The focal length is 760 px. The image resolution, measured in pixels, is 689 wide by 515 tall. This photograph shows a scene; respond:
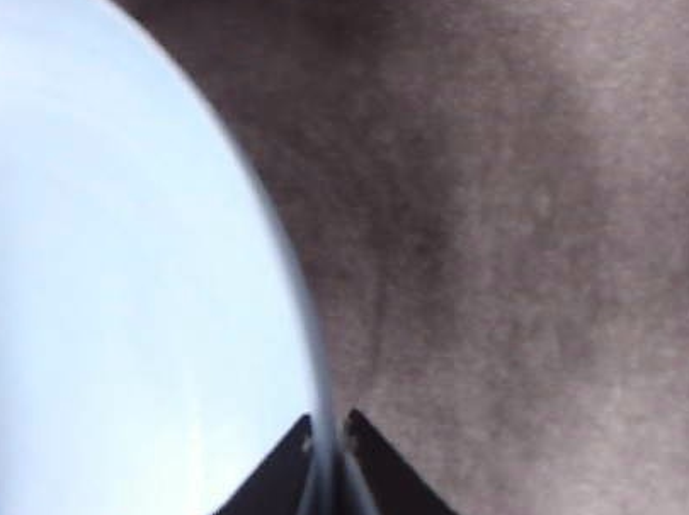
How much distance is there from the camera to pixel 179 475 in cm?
16.1

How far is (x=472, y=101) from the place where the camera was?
191 millimetres

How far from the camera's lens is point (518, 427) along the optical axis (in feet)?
0.60

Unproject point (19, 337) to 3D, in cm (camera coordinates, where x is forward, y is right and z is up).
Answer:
(18.5, -7.9, -1.9)

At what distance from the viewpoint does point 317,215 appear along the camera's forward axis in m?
0.21

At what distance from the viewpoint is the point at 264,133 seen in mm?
221

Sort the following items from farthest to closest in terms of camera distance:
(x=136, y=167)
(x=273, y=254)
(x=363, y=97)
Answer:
(x=363, y=97) > (x=136, y=167) > (x=273, y=254)

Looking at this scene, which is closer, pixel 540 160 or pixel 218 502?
pixel 218 502

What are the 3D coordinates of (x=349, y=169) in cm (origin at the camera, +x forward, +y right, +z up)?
(20.7, 0.1, 2.4)

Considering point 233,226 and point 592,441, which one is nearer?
point 233,226

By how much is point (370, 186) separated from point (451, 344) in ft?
0.15

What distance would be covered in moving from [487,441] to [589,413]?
0.03m

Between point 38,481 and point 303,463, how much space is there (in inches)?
4.03

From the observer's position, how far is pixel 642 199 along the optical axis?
0.563 ft

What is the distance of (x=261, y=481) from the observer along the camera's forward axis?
0.10m

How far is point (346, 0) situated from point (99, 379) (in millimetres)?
118

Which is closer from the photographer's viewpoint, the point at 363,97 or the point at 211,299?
the point at 211,299

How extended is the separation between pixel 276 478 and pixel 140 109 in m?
0.09

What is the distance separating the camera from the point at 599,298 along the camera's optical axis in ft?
0.57

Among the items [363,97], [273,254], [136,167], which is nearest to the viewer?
[273,254]

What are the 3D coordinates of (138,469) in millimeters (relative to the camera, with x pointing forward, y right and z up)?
(167, -45, -47)

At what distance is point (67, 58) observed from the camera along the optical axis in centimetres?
16.7
